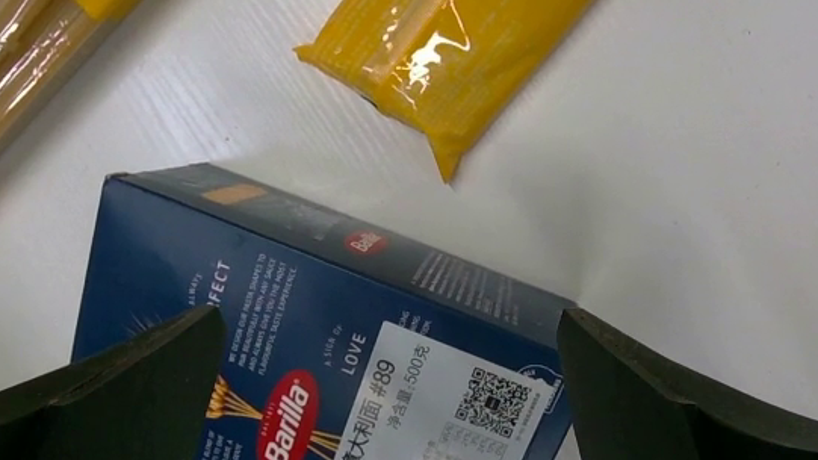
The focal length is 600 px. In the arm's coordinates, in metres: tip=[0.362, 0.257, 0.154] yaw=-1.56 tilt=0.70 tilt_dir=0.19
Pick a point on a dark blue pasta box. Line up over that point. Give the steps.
Dark blue pasta box: at (389, 410)
Where the gripper would land: (443, 232)
Error right in the picture ≈ -0.012 m
Error up in the picture ≈ -0.055 m
Picture right, in the arm's axes = (cos(yaw), sin(yaw)) = (cos(-1.56), sin(-1.56)) = (0.011, -1.000)
Picture up, in the arm's axes = (-sin(yaw), cos(yaw)) = (1.000, 0.011)
Move = error right × picture right + error up × picture up = -0.012 × (0.011, -1.000) + (-0.055) × (1.000, 0.011) = (-0.055, 0.011) m
Target = tip + move = (0.362, 0.257) + (-0.055, 0.011) = (0.307, 0.268) m
Length of the move = √((-0.055)² + 0.011²) = 0.056 m
Lined up already (within 0.02 m)? 0.056 ≥ 0.02, so no
